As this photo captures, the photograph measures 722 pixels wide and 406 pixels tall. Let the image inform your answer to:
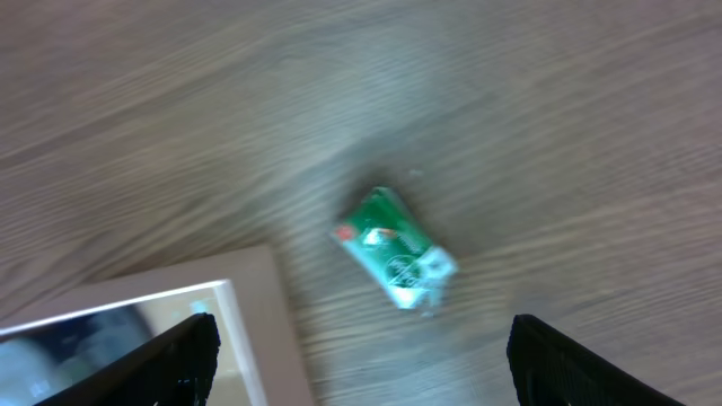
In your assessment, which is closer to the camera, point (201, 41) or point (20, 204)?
point (201, 41)

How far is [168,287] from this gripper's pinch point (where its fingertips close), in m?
0.189

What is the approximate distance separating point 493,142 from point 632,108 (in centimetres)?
11.0

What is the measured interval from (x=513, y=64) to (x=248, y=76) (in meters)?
0.215

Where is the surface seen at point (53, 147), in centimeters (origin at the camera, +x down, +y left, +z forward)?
(-4.8, 27.1, 32.3)

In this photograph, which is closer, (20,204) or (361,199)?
(361,199)

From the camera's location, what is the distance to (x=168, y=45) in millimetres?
305

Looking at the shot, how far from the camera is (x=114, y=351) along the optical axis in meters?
0.284

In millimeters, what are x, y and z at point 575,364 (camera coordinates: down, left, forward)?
(30, -40, 66)

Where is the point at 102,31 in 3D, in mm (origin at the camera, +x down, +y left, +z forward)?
(-145, 217, 307)

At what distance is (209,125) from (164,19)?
94 millimetres

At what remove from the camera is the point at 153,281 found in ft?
0.886

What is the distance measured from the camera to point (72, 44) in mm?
310

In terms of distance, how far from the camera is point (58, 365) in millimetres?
243

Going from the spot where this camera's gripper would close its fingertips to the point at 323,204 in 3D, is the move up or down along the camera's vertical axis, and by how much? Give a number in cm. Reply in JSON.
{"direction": "up", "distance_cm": 3.2}

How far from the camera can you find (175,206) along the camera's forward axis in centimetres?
32.1

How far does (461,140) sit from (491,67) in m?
0.061

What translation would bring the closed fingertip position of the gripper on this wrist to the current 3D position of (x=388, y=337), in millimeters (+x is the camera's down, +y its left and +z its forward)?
(86, -27, 228)

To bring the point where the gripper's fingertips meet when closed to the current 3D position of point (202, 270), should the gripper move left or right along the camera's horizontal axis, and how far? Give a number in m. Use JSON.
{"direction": "left", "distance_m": 0.115}

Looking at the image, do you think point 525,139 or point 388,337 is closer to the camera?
point 525,139

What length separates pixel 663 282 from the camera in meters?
0.301

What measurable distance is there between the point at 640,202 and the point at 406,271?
19.9 centimetres

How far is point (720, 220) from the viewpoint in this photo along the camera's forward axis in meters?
0.292

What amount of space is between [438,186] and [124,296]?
243 mm

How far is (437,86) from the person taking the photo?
0.965 ft
